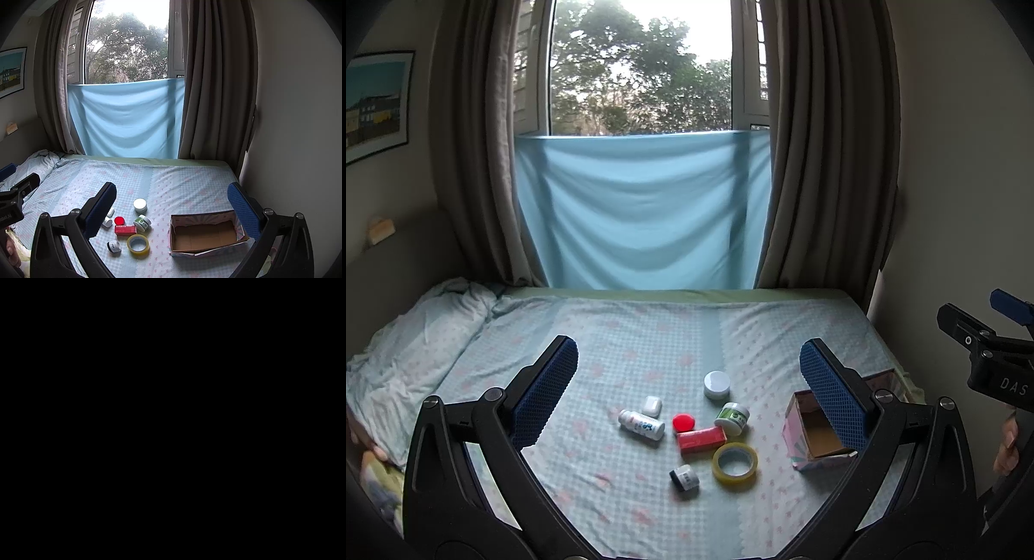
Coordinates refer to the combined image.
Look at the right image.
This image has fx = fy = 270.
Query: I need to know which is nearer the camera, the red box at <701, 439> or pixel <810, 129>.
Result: red box at <701, 439>
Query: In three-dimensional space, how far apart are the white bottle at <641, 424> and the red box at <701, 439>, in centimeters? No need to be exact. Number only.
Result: 14
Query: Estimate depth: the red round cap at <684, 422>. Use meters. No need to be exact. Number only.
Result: 0.53
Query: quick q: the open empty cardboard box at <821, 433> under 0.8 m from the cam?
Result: Yes.
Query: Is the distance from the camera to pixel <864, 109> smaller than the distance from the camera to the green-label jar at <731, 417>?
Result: No.
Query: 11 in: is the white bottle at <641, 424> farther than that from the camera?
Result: Yes.
